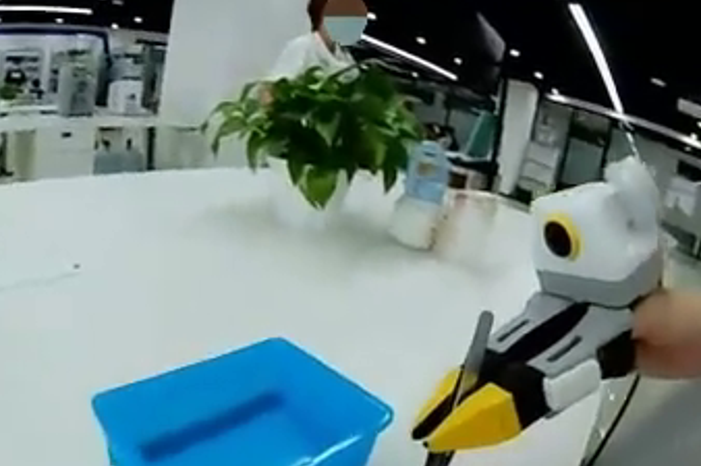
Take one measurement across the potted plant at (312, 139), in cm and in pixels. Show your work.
Actual size ≈ 31.7 cm
Edge pixels: (247, 156), (412, 115)
Size in pixels = √((412 - 247)² + (156 - 115)²) = 170 px
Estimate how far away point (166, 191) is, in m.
0.96
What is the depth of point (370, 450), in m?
0.29
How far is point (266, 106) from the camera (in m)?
0.74
